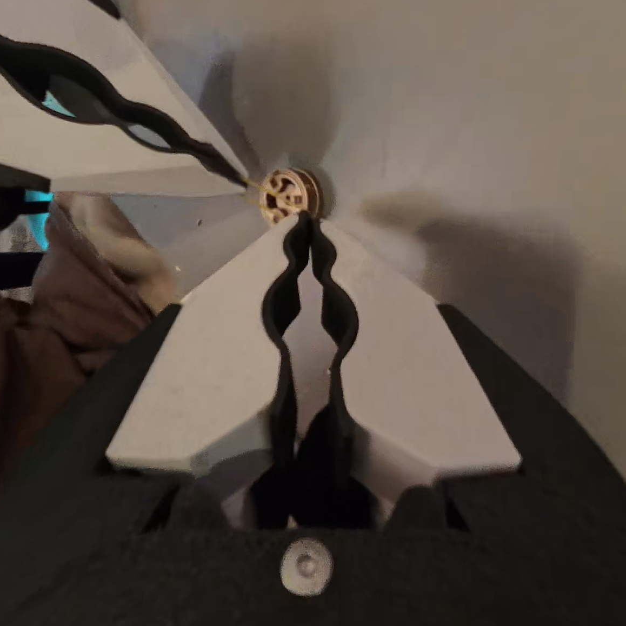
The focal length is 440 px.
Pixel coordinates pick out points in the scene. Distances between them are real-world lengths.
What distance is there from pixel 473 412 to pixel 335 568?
0.034 metres

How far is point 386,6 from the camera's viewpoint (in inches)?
5.25

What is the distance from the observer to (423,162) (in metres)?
0.140

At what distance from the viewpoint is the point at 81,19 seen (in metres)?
0.122

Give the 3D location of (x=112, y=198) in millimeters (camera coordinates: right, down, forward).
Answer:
(-124, -74, 266)

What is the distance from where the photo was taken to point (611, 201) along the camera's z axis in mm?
112

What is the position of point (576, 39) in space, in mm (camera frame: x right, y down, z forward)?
(69, -73, 106)

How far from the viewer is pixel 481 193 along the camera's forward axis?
13.2 cm

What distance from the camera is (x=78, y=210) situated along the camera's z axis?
1.079ft

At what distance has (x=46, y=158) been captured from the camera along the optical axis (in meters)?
0.122

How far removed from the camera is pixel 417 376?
8.0cm

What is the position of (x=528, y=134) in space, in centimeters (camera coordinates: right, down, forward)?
(6.2, -5.2, 11.9)

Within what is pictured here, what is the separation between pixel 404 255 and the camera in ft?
0.505
